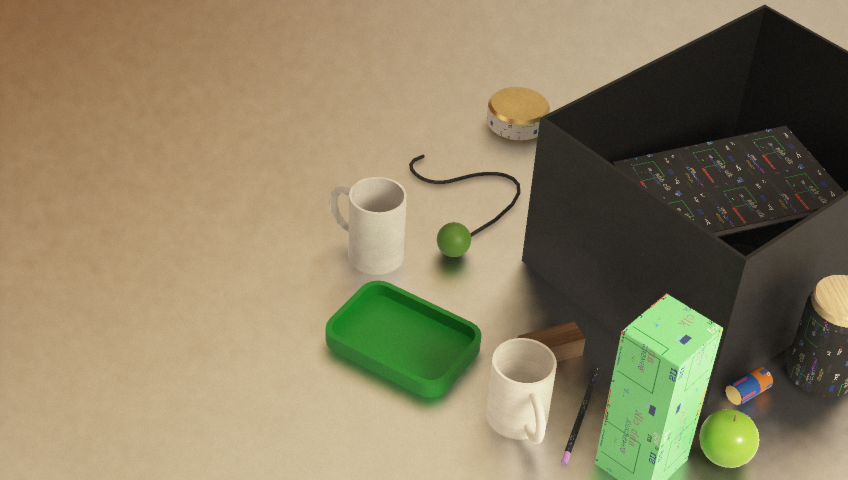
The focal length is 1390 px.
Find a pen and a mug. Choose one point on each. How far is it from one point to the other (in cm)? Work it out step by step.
Pen: at (579, 418), depth ~ 152.3 cm
Mug: at (519, 400), depth ~ 146.4 cm
Gap across the image ~ 7.4 cm
Depth gap = 152.3 - 146.4 = 5.9 cm
Total distance = sqrt(gap across the image**2 + depth gap**2) = sqrt(7.4**2 + 5.9**2) = 9.5 cm
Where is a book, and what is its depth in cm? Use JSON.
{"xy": [738, 180], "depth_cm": 165.1}
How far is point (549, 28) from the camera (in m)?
2.11
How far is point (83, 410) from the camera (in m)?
1.51
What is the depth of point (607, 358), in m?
1.60
